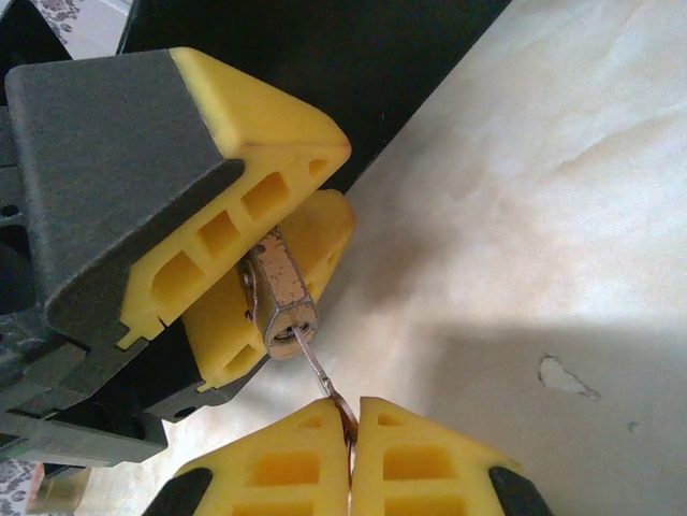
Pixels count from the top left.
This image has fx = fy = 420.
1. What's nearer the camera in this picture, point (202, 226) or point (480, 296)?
Point (202, 226) is closer.
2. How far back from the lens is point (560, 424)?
77 mm or so.
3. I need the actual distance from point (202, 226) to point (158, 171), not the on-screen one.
11 mm
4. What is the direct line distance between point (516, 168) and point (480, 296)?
Roughly 32 mm in a straight line.
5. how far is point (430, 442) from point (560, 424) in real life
26 mm or so.
